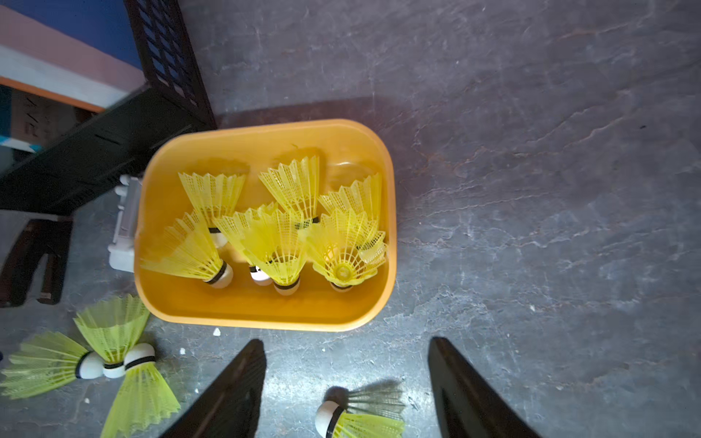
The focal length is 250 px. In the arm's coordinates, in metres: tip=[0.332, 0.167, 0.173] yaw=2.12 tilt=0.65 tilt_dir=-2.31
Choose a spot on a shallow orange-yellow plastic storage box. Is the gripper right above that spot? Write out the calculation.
Shallow orange-yellow plastic storage box: pixel (351, 152)
Spot straight below the gripper: (373, 305)
Offset right in the image ≈ -0.025 m
Offset up in the image ≈ 0.132 m
Image right, in the arm's axes = (cos(yaw), sin(yaw)) = (cos(2.12), sin(2.12)) = (-0.522, 0.853)
Image up, in the arm's axes = (-sin(yaw), cos(yaw)) = (-0.853, -0.522)
Move = offset right × image right + offset up × image up = -0.025 × (-0.522, 0.853) + 0.132 × (-0.853, -0.522) = (-0.100, -0.090) m
Target = tip + move = (0.332, 0.167) + (-0.100, -0.090) = (0.232, 0.077) m
Distance to move = √((-0.100)² + (-0.090)²) = 0.135 m
Lined up (within 0.02 m)? 0.135 ≥ 0.02, so no
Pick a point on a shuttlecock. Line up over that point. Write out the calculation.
Shuttlecock: pixel (183, 256)
Spot straight below the gripper: (373, 305)
Offset right in the image ≈ -0.169 m
Offset up in the image ≈ 0.033 m
Image right, in the arm's axes = (cos(yaw), sin(yaw)) = (cos(2.12), sin(2.12)) = (-0.522, 0.853)
Image up, in the arm's axes = (-sin(yaw), cos(yaw)) = (-0.853, -0.522)
Move = offset right × image right + offset up × image up = -0.169 × (-0.522, 0.853) + 0.033 × (-0.853, -0.522) = (0.060, -0.161) m
Target = tip + move = (0.332, 0.167) + (0.060, -0.161) = (0.392, 0.006) m
Distance to move = √(0.060² + (-0.161)²) = 0.172 m
Lined up before the move (within 0.02 m)? 0.172 ≥ 0.02, so no
